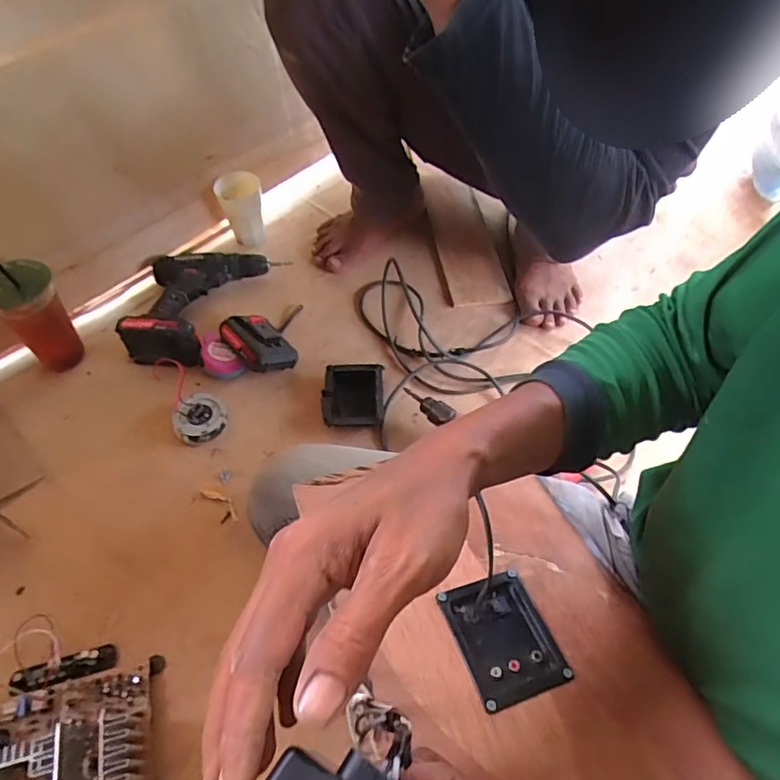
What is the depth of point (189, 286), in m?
0.822
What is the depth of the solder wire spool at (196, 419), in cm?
74.2
